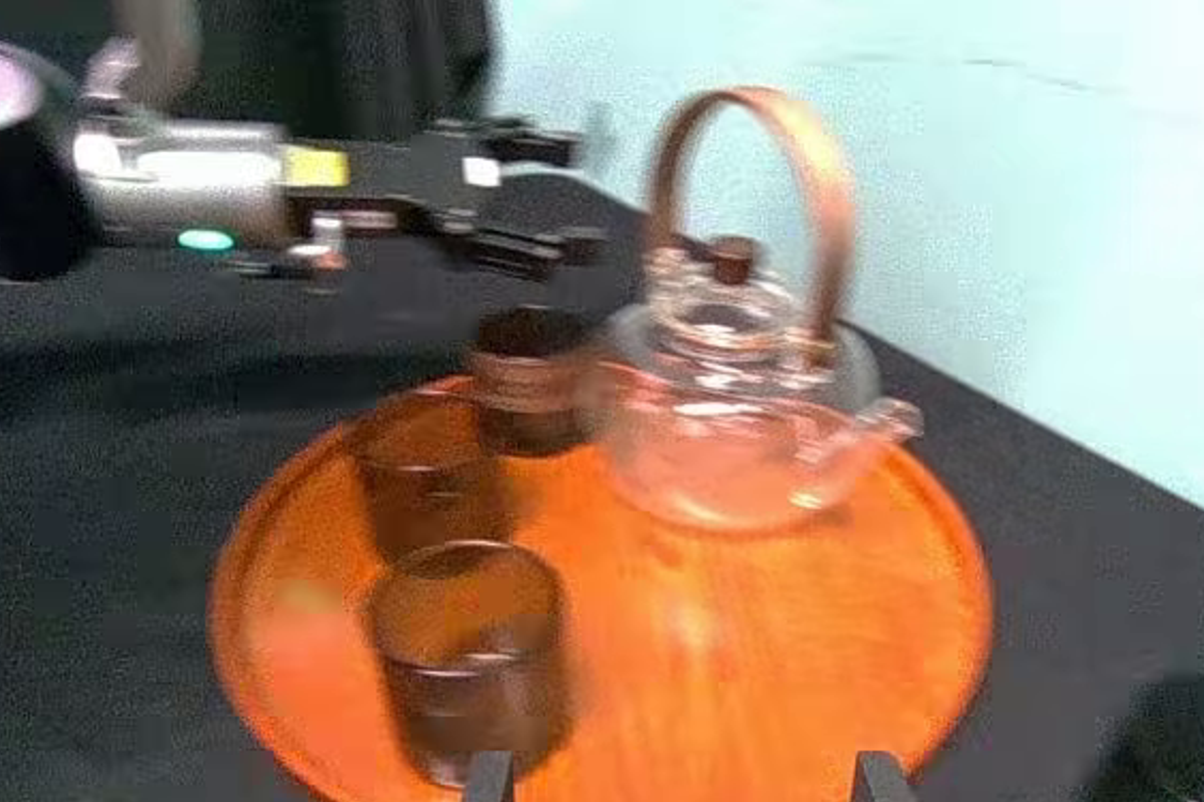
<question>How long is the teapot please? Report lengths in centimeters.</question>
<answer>approx. 19.0 cm</answer>
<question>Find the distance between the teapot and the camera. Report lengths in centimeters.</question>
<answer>approx. 36.8 cm</answer>
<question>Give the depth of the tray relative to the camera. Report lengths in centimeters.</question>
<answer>approx. 33.9 cm</answer>
